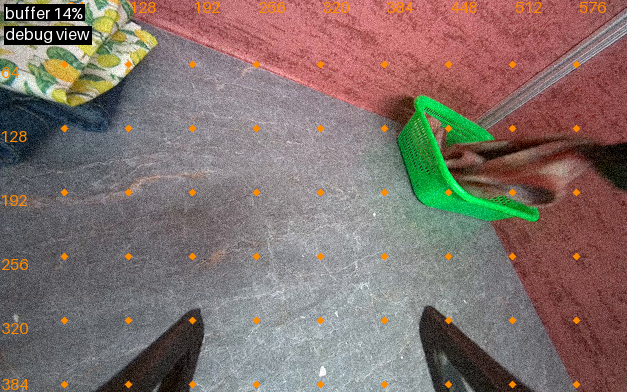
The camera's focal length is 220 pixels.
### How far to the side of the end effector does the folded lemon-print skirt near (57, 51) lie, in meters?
Left by 0.217 meters.

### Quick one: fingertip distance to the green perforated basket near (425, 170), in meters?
Roughly 0.447 meters.

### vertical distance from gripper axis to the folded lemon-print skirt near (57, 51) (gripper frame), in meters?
Up by 0.106 meters.

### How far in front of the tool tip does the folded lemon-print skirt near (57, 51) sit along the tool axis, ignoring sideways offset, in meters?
Roughly 0.164 meters.

